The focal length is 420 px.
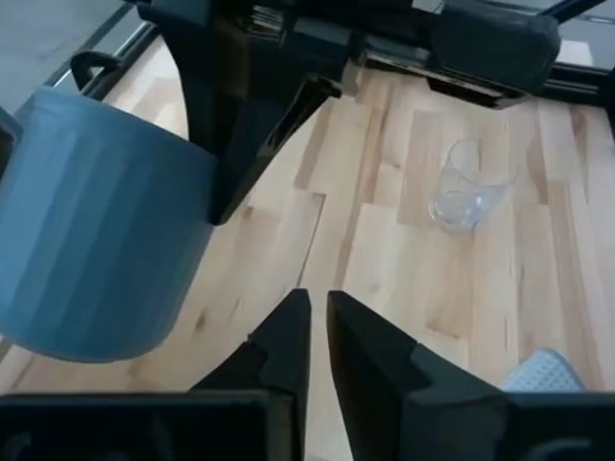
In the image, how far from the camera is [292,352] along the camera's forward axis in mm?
70

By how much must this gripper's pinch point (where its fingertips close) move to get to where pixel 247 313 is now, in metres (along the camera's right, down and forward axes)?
(-0.064, 0.063, 0.306)

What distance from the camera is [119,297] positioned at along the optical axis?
138mm

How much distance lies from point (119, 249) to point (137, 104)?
52.8cm

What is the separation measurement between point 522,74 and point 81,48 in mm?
2525

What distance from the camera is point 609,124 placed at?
612 millimetres

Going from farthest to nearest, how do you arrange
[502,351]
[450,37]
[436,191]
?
[436,191] > [502,351] > [450,37]

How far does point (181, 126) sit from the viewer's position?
1.866ft

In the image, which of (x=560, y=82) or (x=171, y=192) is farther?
(x=560, y=82)

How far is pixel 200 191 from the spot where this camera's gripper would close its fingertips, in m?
0.071

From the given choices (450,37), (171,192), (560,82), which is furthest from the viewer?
(560,82)

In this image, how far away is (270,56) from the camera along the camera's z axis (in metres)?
0.131

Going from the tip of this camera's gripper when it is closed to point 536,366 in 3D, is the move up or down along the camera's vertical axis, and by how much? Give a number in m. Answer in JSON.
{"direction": "down", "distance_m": 0.101}

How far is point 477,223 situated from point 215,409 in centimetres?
50.6

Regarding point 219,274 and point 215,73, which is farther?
point 219,274

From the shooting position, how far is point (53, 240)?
0.425 ft

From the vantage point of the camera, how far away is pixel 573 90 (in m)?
0.631

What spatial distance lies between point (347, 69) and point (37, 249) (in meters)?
0.117

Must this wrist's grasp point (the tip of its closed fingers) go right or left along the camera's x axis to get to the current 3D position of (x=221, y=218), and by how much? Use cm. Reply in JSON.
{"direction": "left", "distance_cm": 3.8}

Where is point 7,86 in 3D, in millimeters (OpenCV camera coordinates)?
(-1458, -700, 1906)

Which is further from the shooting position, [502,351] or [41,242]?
[502,351]

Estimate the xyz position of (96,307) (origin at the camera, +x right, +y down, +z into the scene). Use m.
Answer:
(-0.071, 0.026, 0.135)

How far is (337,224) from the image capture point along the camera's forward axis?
0.487 meters

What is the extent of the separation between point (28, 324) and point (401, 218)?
42.1 cm

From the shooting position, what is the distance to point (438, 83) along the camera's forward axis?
0.161 metres

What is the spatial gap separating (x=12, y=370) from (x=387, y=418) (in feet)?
1.417

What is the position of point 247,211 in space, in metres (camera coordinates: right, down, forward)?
(-0.072, -0.022, 0.491)
